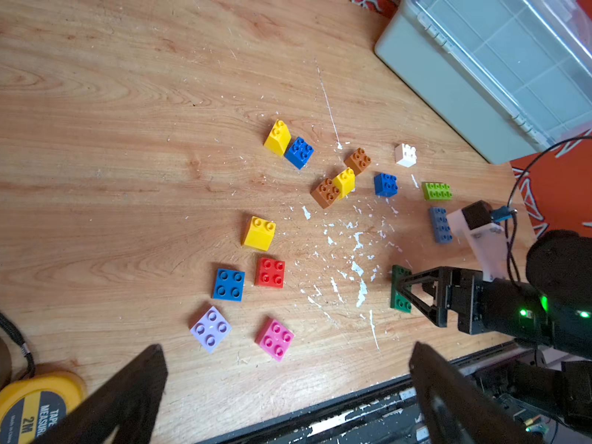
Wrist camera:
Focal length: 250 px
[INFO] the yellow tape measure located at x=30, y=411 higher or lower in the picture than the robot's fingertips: lower
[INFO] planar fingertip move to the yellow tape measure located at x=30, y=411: 0.20 m to the left, 0.13 m down
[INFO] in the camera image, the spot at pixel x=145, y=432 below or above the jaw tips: below
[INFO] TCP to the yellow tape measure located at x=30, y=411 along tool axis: 0.05 m
